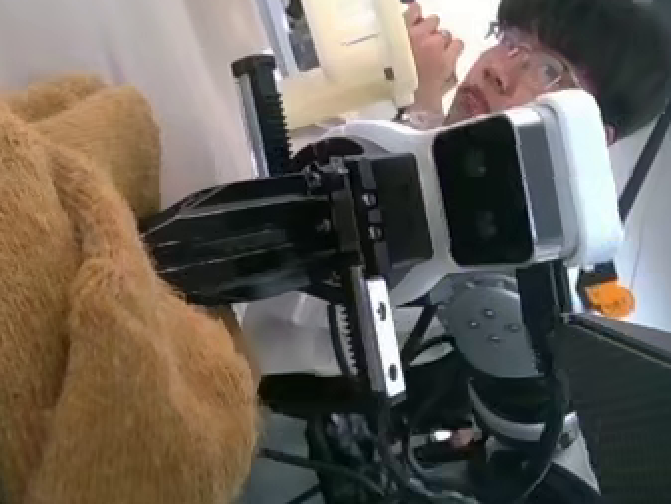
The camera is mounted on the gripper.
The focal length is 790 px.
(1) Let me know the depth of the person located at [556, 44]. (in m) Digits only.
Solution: 0.919
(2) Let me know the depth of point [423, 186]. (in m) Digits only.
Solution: 0.248
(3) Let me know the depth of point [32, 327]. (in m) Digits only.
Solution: 0.078
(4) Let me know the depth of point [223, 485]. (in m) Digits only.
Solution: 0.089
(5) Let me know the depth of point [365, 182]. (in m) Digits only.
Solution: 0.232
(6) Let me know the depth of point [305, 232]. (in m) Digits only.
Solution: 0.230
